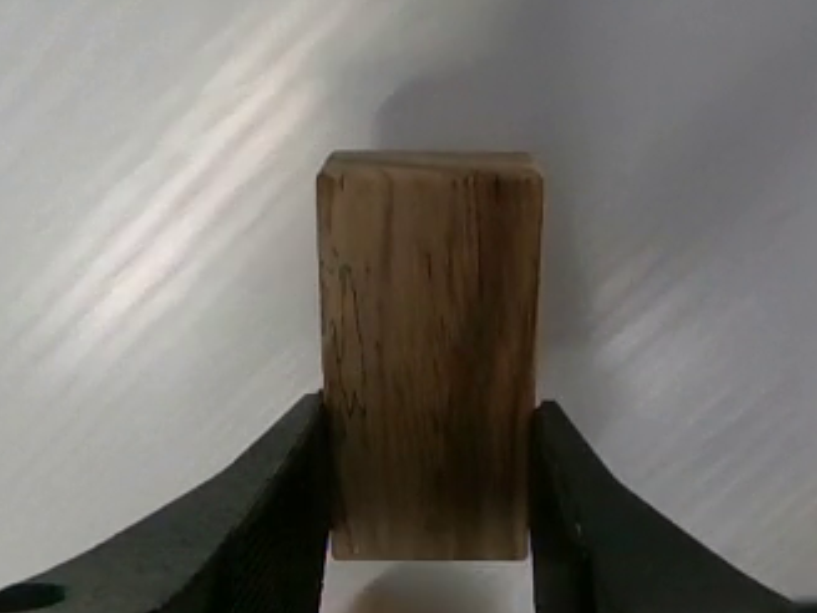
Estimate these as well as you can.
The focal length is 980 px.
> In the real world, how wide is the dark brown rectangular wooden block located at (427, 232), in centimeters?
about 2.9 centimeters
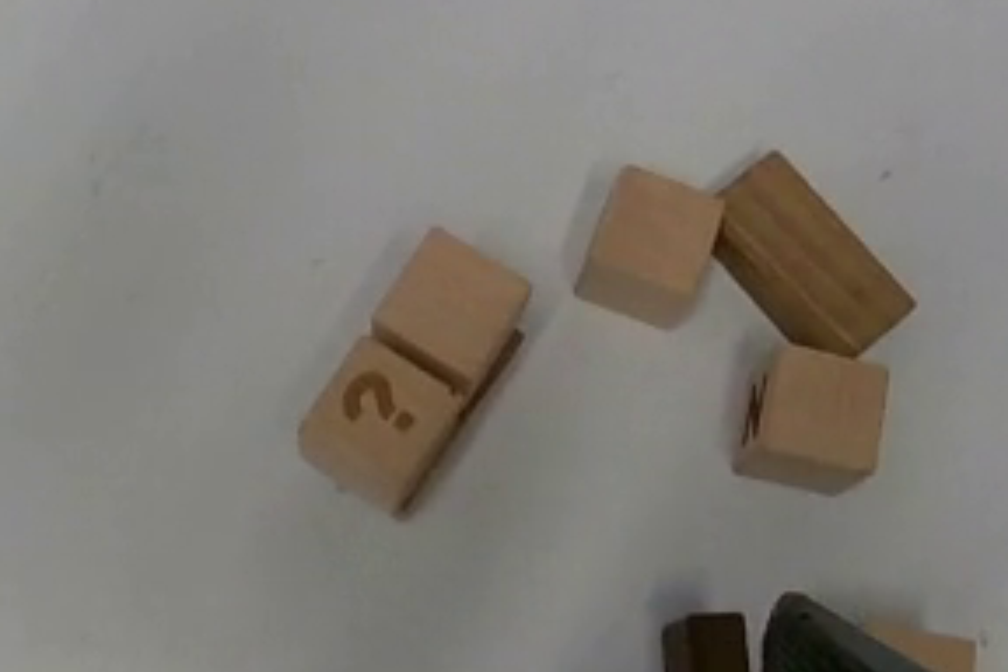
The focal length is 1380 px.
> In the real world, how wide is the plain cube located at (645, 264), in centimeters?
about 3.1 centimeters
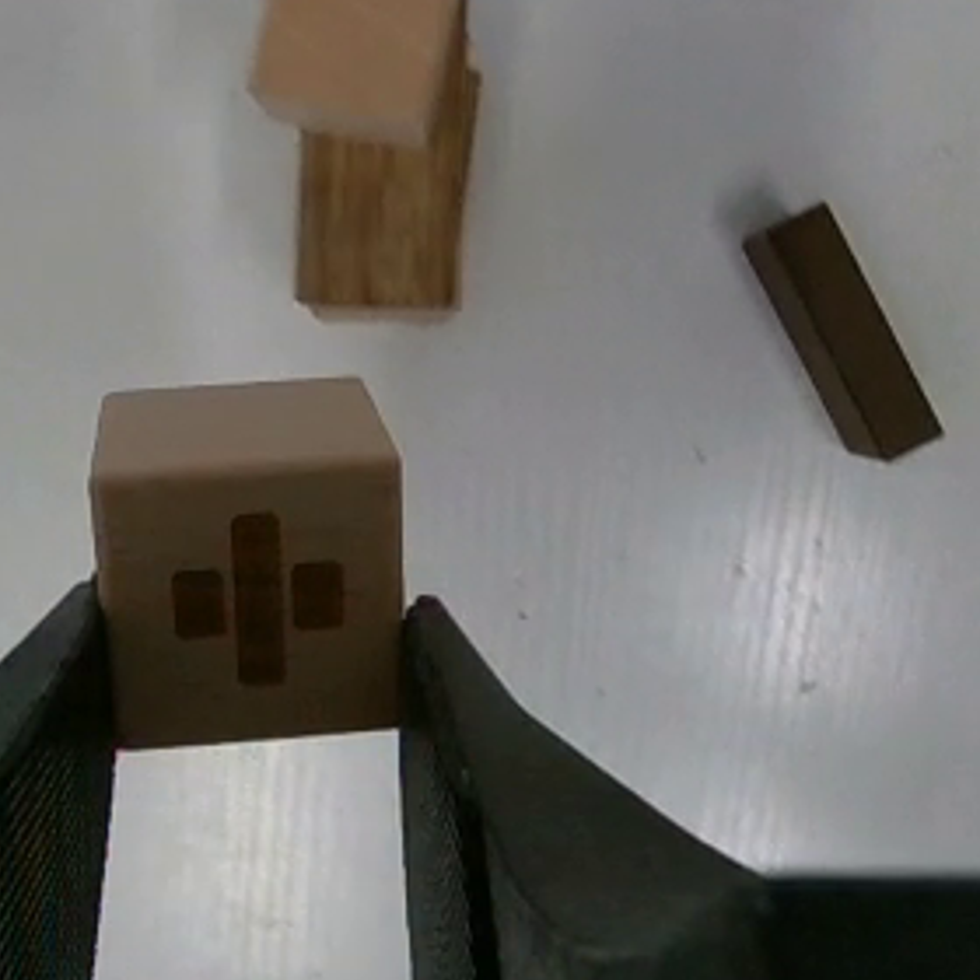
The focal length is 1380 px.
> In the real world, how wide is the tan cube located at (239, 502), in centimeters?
about 2.9 centimeters
